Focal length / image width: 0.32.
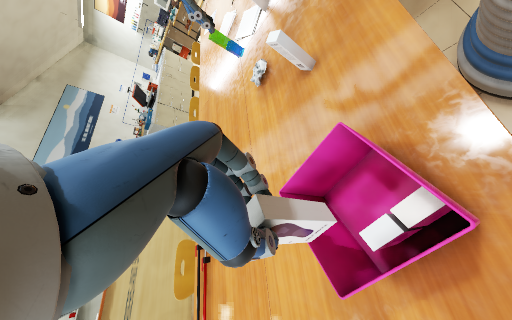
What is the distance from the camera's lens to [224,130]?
134.3 centimetres

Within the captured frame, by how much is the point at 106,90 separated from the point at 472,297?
8.112 metres

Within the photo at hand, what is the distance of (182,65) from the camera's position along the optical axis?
5.073 meters

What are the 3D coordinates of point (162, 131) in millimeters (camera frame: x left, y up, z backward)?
(63, 19, -122)

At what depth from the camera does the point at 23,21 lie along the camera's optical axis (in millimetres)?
3855

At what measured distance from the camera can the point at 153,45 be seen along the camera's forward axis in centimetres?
607.8

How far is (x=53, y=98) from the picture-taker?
4.962 metres

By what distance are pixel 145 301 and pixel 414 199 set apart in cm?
348.0

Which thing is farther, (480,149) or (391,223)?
(480,149)

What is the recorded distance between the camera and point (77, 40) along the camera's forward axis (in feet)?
18.993

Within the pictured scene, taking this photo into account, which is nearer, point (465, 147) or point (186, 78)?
point (465, 147)

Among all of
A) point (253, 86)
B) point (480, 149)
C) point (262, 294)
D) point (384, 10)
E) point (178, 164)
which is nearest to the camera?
point (178, 164)

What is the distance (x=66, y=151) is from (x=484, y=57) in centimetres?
706.9

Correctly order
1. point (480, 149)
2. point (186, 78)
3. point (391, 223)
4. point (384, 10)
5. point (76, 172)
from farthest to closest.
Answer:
point (186, 78)
point (384, 10)
point (480, 149)
point (391, 223)
point (76, 172)

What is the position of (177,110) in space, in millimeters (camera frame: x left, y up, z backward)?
(1904, 1201, -4374)

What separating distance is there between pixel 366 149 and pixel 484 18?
765 mm

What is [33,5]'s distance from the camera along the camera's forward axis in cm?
389.5

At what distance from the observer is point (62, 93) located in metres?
5.135

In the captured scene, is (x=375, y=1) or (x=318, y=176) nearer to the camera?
(x=318, y=176)

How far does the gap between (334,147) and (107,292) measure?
3.367 metres

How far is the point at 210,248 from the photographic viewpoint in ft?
0.427

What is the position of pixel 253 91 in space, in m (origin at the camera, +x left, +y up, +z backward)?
(0.016, 0.427, -1.124)

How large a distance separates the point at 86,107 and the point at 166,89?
9.826ft
